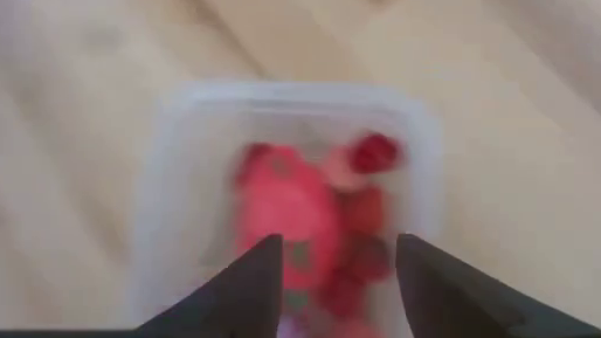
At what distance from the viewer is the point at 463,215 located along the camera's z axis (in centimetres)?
18.4

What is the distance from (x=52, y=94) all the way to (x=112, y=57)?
4.7 cm

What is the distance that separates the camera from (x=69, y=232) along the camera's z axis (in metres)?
0.225

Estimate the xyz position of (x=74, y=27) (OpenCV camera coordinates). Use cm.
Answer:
(-14.5, -9.0, 24.7)

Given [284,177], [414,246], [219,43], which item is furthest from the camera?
[219,43]

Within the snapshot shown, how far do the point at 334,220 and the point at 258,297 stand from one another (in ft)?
0.280

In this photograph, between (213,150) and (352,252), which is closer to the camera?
(352,252)

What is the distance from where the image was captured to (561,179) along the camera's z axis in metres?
0.177

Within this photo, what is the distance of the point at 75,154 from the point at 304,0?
0.165m

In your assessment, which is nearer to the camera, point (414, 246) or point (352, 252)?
point (414, 246)

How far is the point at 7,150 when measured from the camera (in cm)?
24.2

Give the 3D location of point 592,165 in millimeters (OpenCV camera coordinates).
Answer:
(139, -2, 176)

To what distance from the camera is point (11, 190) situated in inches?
9.35

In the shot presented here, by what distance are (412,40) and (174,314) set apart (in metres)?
0.187

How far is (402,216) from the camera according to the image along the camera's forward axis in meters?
0.189

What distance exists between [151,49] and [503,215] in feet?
0.714

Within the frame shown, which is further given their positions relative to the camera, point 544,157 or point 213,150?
point 213,150

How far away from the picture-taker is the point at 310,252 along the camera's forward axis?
151 mm

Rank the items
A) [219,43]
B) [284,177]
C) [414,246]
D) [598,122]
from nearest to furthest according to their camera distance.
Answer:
[414,246] → [284,177] → [598,122] → [219,43]

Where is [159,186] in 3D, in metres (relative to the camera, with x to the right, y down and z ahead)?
(-0.080, 0.010, 0.218)

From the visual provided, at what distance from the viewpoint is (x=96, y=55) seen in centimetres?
24.0

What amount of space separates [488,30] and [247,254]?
0.178m

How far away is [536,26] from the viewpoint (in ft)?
0.626
